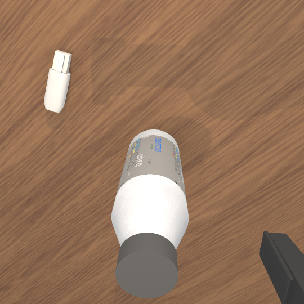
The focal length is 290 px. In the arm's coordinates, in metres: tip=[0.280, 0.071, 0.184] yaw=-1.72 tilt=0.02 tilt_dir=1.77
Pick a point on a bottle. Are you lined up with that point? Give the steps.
Bottle: pixel (150, 215)
Going straight down, the gripper lands at: (145, 123)
Offset right in the image: about 0.008 m
Offset up in the image: about -0.013 m
Image right, in the arm's axes = (cos(yaw), sin(yaw)) = (cos(-1.72), sin(-1.72)) = (-0.149, -0.989)
Image up, in the arm's axes = (-sin(yaw), cos(yaw)) = (0.989, -0.149)
Move = offset right * image right + offset up * image up = 0.008 * (-0.149, -0.989) + (-0.013) * (0.989, -0.149) = (-0.014, -0.006) m
New position = tip + move = (0.280, 0.071) + (-0.014, -0.006) = (0.266, 0.065) m
Distance to move = sqrt((-0.014)^2 + (-0.006)^2) = 0.015 m
Lined up (within 0.02 m)? 0.015 < 0.02, so yes
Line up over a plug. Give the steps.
Plug: pixel (58, 81)
Going straight down, the gripper lands at: (145, 123)
Offset right in the image: about -0.071 m
Offset up in the image: about 0.037 m
Image right, in the arm's axes = (cos(yaw), sin(yaw)) = (cos(-1.72), sin(-1.72)) = (-0.149, -0.989)
Image up, in the arm's axes = (-sin(yaw), cos(yaw)) = (0.989, -0.149)
Move = offset right * image right + offset up * image up = -0.071 * (-0.149, -0.989) + 0.037 * (0.989, -0.149) = (0.047, 0.065) m
New position = tip + move = (0.280, 0.071) + (0.047, 0.065) = (0.327, 0.136) m
Distance to move = sqrt(0.047^2 + 0.065^2) = 0.080 m
Lined up to begin with (within 0.02 m)? 0.080 >= 0.02, so no
